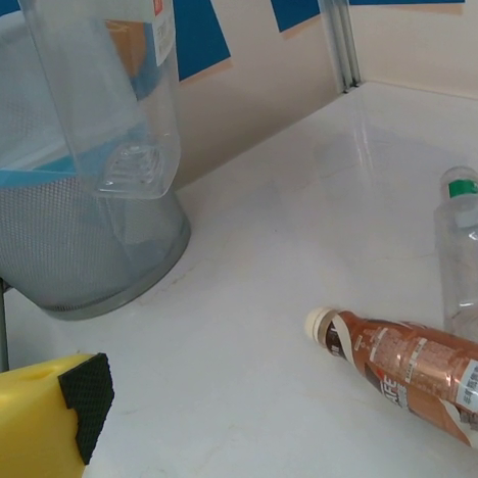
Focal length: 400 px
Query: Pulling a string tight with the white bottle cap seen at (315, 319) as the anchor and the brown bottle seen at (437, 375) as the far end, which way does it stretch in the image, left or right?
A. right B. left
Result: A. right
Query: If someone at the camera is told to take the leftmost of the two, which do they pick, the brown bottle seen at (437, 375) or the white bottle cap seen at (315, 319)?
A. the white bottle cap B. the brown bottle
Result: A. the white bottle cap
